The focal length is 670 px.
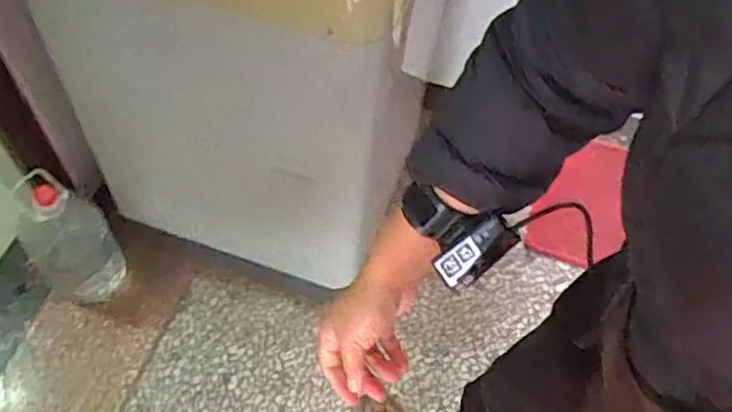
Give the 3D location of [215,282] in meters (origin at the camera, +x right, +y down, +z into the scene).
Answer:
(-0.325, 0.165, 1.419)

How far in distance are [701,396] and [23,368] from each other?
131.5 cm

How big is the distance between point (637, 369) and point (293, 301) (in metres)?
1.12

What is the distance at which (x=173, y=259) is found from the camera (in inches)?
55.01

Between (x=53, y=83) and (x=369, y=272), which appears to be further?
(x=53, y=83)

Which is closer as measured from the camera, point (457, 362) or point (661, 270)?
point (661, 270)

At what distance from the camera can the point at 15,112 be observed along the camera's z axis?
113.7 cm

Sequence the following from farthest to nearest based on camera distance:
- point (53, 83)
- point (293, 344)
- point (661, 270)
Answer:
1. point (293, 344)
2. point (53, 83)
3. point (661, 270)

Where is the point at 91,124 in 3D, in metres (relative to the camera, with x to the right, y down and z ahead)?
(-0.471, -0.140, 1.125)

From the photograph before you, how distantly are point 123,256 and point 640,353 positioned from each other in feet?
3.94

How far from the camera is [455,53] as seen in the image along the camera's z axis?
1.41 meters

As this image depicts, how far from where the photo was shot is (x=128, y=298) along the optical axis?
136.9 cm

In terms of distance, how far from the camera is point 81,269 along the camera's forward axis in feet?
4.43

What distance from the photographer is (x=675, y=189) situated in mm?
271

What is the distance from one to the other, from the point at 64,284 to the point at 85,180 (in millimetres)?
232

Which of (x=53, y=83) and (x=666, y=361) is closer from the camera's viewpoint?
(x=666, y=361)

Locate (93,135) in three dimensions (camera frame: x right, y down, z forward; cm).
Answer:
(-48.0, -12.5, 115.6)

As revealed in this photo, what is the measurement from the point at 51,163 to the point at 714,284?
3.973ft

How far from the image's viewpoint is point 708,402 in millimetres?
305

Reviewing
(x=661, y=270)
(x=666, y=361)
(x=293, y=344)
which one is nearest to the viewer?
(x=661, y=270)

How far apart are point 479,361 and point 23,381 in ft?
3.05

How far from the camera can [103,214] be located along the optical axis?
131.7cm

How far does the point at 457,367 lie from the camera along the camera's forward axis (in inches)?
55.09
